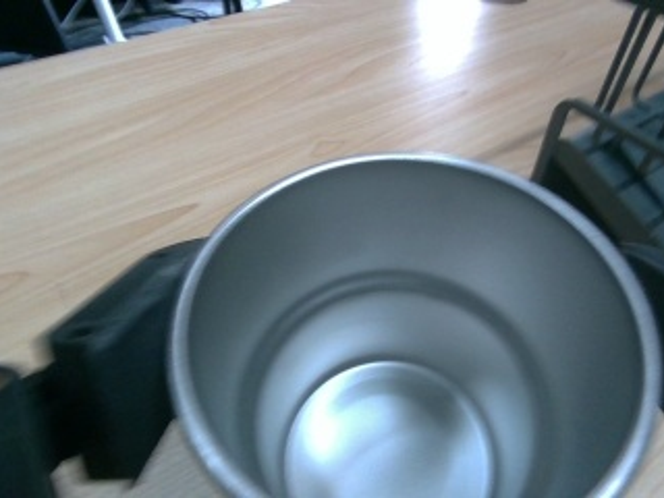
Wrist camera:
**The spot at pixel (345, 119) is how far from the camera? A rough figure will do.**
26 centimeters

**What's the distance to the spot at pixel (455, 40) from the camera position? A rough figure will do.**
32 centimeters

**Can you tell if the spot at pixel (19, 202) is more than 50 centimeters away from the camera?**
No

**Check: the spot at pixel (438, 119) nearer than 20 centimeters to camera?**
No

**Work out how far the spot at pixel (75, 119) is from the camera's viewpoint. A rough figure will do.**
28 centimeters

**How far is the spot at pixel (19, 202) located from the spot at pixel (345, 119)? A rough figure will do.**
17 centimeters

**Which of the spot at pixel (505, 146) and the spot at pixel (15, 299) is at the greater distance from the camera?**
The spot at pixel (505, 146)

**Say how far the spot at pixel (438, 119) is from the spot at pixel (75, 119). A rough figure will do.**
21 centimeters

